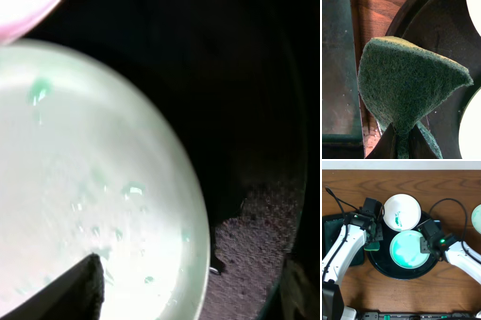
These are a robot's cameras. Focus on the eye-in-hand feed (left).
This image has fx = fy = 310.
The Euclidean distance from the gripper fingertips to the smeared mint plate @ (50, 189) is 9.9 cm.
